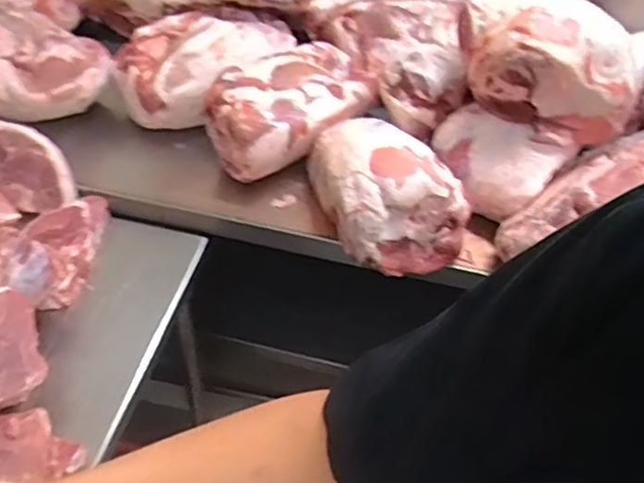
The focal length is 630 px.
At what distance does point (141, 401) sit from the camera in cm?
170.7

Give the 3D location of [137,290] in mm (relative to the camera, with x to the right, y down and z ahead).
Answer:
(-292, 78, 993)

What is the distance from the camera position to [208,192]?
1.175 m

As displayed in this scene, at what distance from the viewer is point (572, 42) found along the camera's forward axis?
3.005 ft

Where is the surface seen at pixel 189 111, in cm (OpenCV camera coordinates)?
(-23.8, -23.5, 113.6)

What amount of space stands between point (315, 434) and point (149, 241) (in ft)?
2.390

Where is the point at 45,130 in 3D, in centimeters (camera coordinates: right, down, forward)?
(-49.7, -20.0, 113.9)

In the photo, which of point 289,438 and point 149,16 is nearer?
point 289,438

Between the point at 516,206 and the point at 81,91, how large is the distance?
0.773 m

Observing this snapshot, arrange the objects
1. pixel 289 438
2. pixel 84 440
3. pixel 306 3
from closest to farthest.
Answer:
1. pixel 289 438
2. pixel 84 440
3. pixel 306 3

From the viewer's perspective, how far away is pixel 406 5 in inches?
50.09

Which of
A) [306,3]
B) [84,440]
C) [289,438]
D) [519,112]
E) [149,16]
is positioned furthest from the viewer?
[149,16]

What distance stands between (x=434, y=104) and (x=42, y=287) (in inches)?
26.74

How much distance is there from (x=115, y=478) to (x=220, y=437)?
67mm

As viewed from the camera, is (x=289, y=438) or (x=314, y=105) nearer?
(x=289, y=438)

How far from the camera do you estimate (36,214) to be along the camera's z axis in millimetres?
1062

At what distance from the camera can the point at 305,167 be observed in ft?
3.774

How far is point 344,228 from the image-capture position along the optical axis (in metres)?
0.969

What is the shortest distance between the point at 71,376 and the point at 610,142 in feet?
3.019

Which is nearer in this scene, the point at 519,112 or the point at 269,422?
the point at 269,422

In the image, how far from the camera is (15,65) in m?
1.085

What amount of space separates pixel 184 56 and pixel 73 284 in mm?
439

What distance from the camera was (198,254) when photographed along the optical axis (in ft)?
3.431
